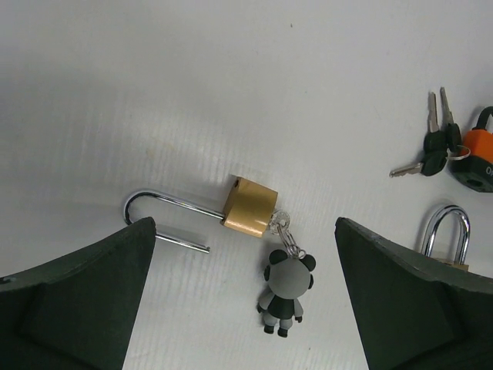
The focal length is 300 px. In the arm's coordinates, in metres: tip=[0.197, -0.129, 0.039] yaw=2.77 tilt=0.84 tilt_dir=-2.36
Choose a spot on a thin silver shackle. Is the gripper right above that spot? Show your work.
Thin silver shackle: pixel (163, 196)
Where the gripper would land: (230, 216)
Gap right in the picture ≈ -0.034 m
Gap up in the picture ≈ 0.012 m
Picture right, in the arm's axes = (cos(yaw), sin(yaw)) = (cos(2.77), sin(2.77)) = (-0.932, 0.363)
Picture up, in the arm's axes = (-sin(yaw), cos(yaw)) = (-0.363, -0.932)
Move = gap right × picture right + gap up × picture up = -0.034 × (-0.932, 0.363) + 0.012 × (-0.363, -0.932) = (0.027, -0.024) m
Goal = tip + move = (0.197, -0.129) + (0.027, -0.024) = (0.224, -0.153) m
Distance to move = √(0.027² + (-0.024)²) = 0.036 m
Lined up (within 0.02 m)? 0.036 ≥ 0.02, so no
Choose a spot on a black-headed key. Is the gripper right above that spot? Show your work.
Black-headed key: pixel (434, 161)
Where the gripper would land: (230, 216)
Gap right in the picture ≈ 0.173 m
Gap up in the picture ≈ 0.027 m
Picture right, in the arm's axes = (cos(yaw), sin(yaw)) = (cos(2.77), sin(2.77)) = (-0.932, 0.363)
Picture up, in the arm's axes = (-sin(yaw), cos(yaw)) = (-0.363, -0.932)
Move = gap right × picture right + gap up × picture up = 0.173 × (-0.932, 0.363) + 0.027 × (-0.363, -0.932) = (-0.171, 0.038) m
Goal = tip + move = (0.197, -0.129) + (-0.171, 0.038) = (0.026, -0.091) m
Distance to move = √((-0.171)² + 0.038²) = 0.175 m
Lined up (within 0.02 m)? 0.175 ≥ 0.02, so no
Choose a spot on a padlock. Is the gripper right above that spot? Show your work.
Padlock: pixel (473, 171)
Where the gripper would land: (230, 216)
Gap right in the picture ≈ 0.207 m
Gap up in the picture ≈ 0.019 m
Picture right, in the arm's axes = (cos(yaw), sin(yaw)) = (cos(2.77), sin(2.77)) = (-0.932, 0.363)
Picture up, in the arm's axes = (-sin(yaw), cos(yaw)) = (-0.363, -0.932)
Move = gap right × picture right + gap up × picture up = 0.207 × (-0.932, 0.363) + 0.019 × (-0.363, -0.932) = (-0.200, 0.057) m
Goal = tip + move = (0.197, -0.129) + (-0.200, 0.057) = (-0.003, -0.072) m
Distance to move = √((-0.200)² + 0.057²) = 0.208 m
Lined up (within 0.02 m)? 0.208 ≥ 0.02, so no
